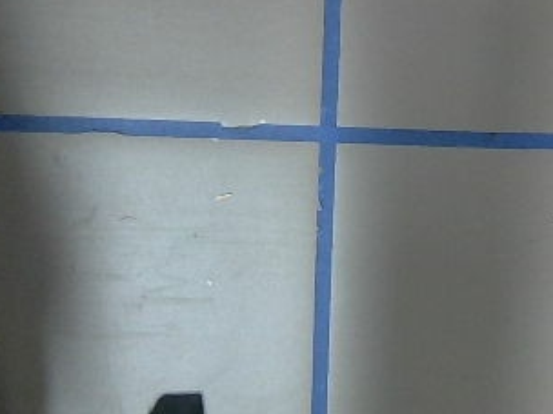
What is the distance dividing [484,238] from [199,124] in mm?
183

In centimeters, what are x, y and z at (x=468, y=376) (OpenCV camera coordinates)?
(11.9, 10.6, 52.1)

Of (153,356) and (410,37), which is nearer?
(410,37)

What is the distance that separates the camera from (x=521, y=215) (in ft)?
1.644

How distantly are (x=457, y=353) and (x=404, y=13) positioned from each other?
20.9 cm

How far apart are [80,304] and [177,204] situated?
0.085 meters

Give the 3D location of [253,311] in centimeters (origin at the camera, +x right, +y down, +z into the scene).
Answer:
(-1.3, 6.4, 52.5)

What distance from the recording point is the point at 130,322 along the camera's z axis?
53.2cm

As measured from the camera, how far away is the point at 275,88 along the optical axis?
50.1cm

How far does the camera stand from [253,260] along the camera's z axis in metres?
0.519

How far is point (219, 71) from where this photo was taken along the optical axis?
50.2 cm

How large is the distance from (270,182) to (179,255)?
0.070 m

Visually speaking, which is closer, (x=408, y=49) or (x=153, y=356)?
(x=408, y=49)

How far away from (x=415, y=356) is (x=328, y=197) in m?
0.114

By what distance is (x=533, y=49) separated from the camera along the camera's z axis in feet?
1.588

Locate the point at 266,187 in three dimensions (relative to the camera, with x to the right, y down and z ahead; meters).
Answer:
(-0.005, -0.011, 0.511)

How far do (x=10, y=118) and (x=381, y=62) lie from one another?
0.709 feet

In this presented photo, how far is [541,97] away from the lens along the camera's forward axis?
48.8 centimetres

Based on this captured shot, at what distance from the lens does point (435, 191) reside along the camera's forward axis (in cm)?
50.3

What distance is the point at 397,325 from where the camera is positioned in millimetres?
519

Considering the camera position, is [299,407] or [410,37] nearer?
[410,37]
